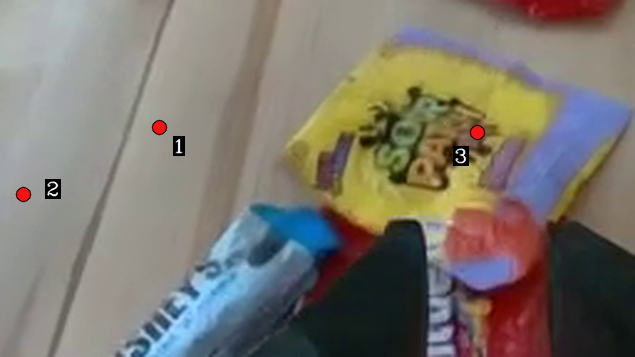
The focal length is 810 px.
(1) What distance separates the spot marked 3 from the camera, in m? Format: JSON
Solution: {"result_m": 0.23}
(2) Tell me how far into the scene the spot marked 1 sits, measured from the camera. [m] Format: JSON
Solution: {"result_m": 0.28}
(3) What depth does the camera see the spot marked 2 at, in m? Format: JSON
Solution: {"result_m": 0.28}
